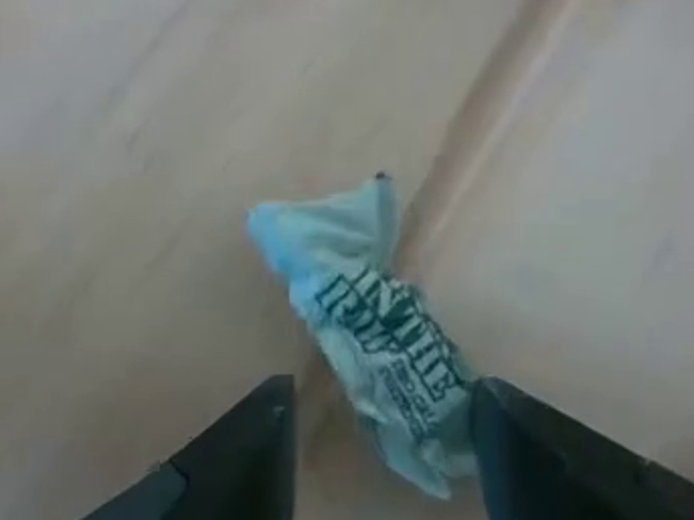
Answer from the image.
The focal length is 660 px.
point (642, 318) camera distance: 4.5 inches
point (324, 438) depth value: 4.4 inches
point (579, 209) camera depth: 4.6 inches
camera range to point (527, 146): 4.6 inches
